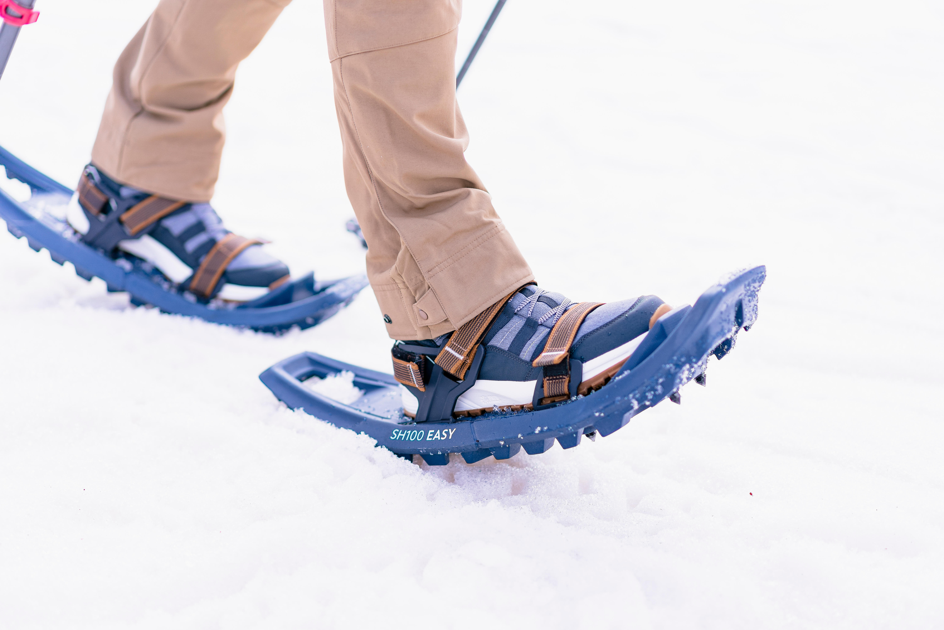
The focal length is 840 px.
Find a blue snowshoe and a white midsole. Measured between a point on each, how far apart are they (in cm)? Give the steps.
Blue snowshoe: at (528, 371), depth ~ 77.8 cm
White midsole: at (523, 388), depth ~ 78.2 cm
Difference across the image ~ 1.7 cm
Depth difference = 78.2 - 77.8 = 0.4 cm
Total distance = sqrt(difference across the image**2 + depth difference**2) = sqrt(1.7**2 + 0.4**2) = 1.7 cm
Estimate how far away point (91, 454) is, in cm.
80.6
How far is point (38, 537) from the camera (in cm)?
69.2
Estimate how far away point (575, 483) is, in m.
0.816
